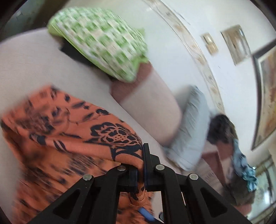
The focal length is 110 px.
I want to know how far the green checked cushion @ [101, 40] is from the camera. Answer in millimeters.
261 mm
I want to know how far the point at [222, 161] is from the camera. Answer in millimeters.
644 mm
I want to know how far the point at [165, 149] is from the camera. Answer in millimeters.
609 mm
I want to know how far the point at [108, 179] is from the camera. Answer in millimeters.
60 mm
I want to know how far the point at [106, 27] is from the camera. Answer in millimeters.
242 mm
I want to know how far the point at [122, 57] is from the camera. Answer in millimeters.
285 mm
